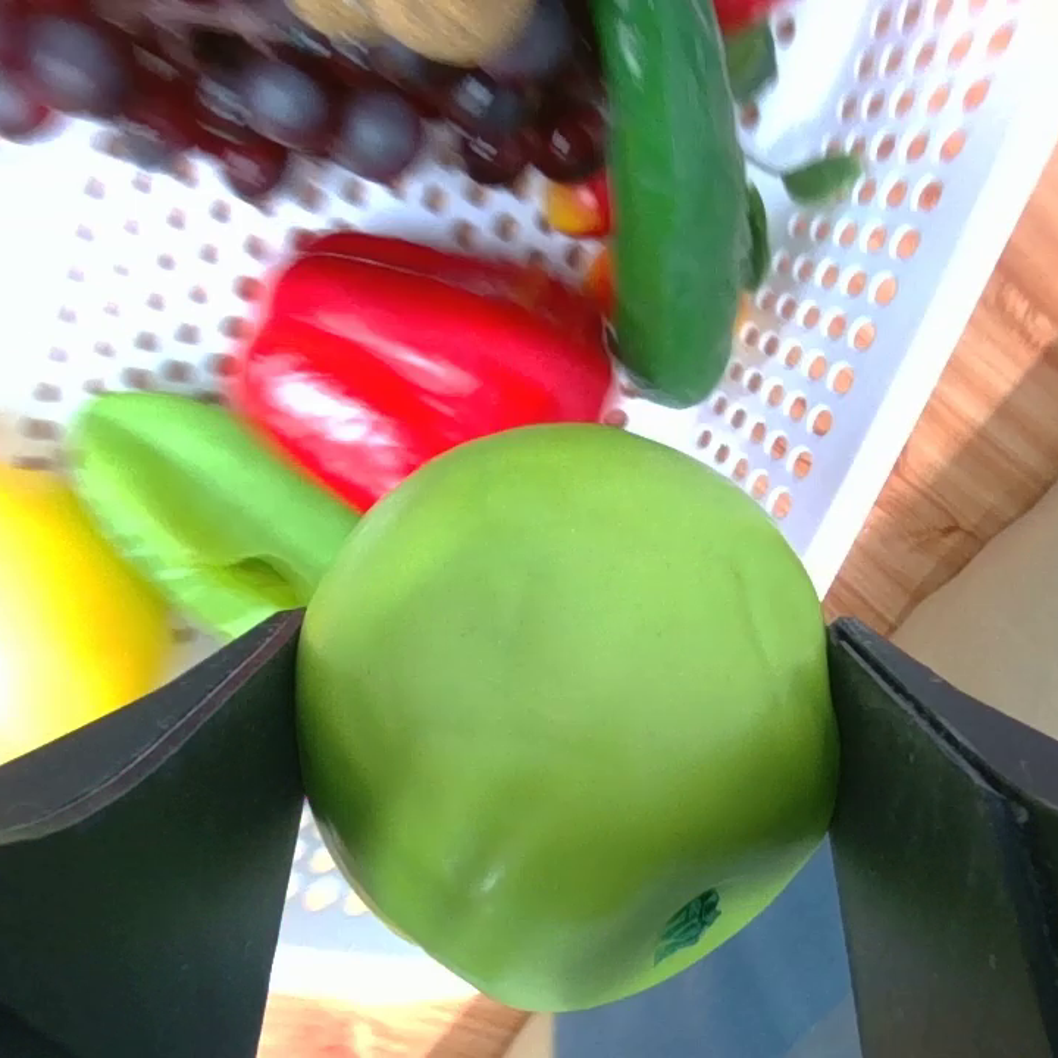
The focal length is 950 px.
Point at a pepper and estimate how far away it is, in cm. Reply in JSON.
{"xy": [425, 347], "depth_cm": 21.4}
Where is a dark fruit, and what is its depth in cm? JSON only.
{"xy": [378, 137], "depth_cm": 20.5}
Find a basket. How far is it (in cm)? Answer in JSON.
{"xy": [13, 276], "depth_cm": 25.5}
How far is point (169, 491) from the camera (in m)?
0.235
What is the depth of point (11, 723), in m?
0.239
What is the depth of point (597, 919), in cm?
11.0
